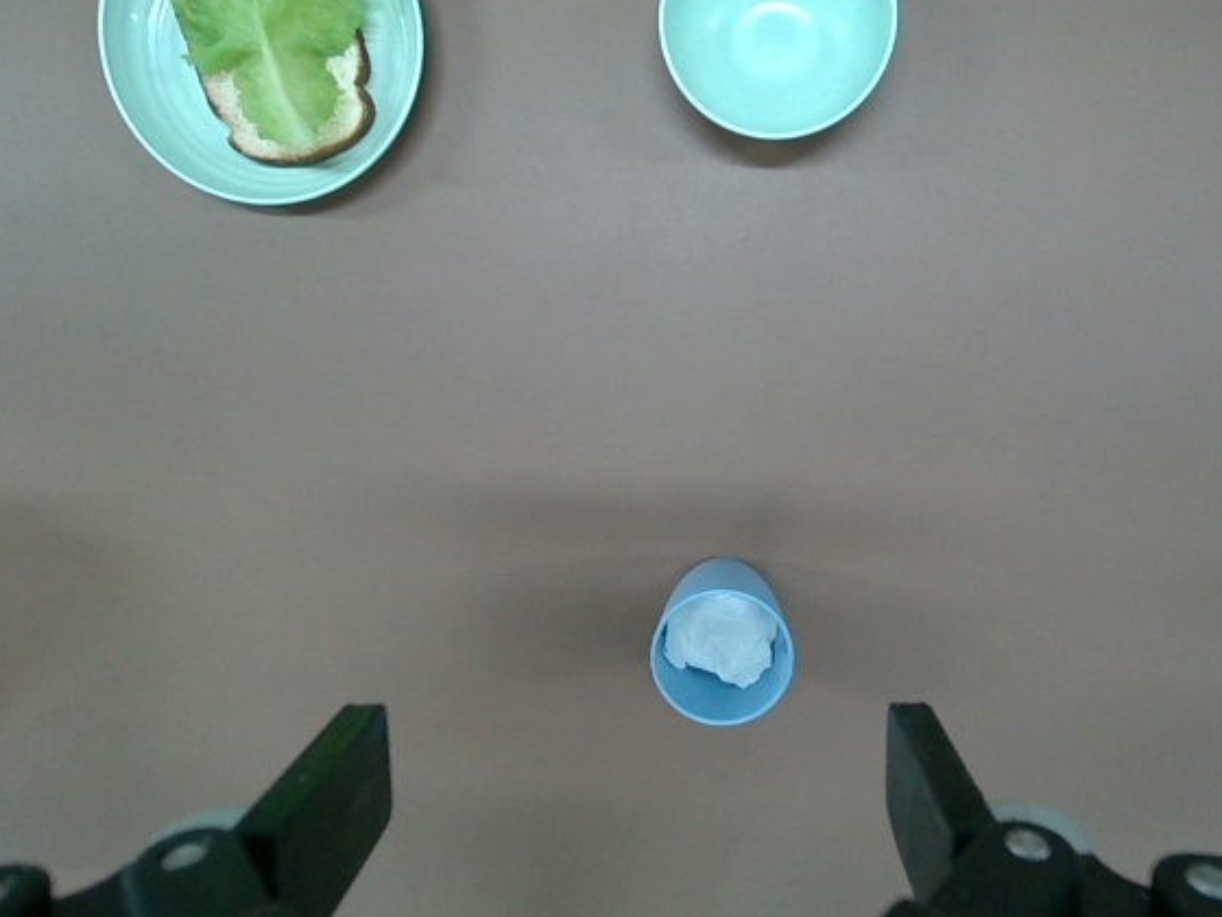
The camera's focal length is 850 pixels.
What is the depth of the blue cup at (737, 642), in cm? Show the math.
Real size ≈ 8.4 cm
Opposite edges: (653, 642), (793, 642)
Size in the image = 793 − 653 = 140 px
Depth = focal length × real size ÷ size in the image = 850 × 8.4 ÷ 140 = 51.0 cm
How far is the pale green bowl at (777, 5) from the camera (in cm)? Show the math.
Real size ≈ 13.6 cm
Opposite edges: (660, 16), (895, 16)
Size in the image = 895 − 660 = 235 px
Depth = focal length × real size ÷ size in the image = 850 × 13.6 ÷ 235 = 49.2 cm
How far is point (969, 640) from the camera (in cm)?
56.9
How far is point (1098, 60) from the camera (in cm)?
52.6
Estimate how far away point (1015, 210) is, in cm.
53.8
